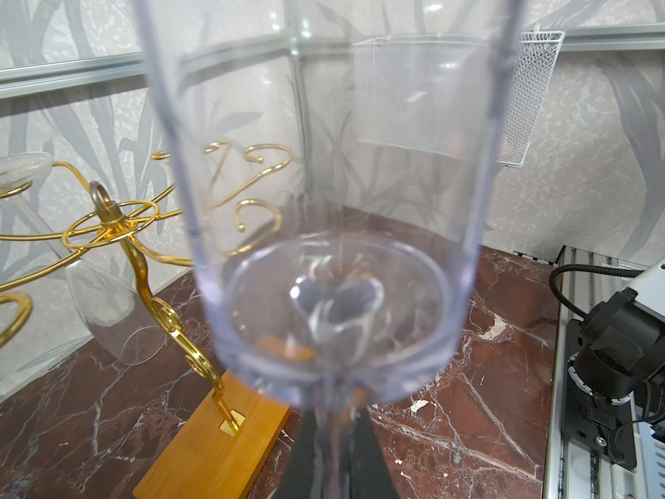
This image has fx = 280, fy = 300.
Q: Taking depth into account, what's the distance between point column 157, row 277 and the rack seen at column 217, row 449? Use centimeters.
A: 42.3 cm
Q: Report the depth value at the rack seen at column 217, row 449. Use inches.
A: 14.1 in
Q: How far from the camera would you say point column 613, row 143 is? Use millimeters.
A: 489 mm
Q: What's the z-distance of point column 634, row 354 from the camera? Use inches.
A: 11.7 in
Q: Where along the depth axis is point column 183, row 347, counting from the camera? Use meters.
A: 0.279 m
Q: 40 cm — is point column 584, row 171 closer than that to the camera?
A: no
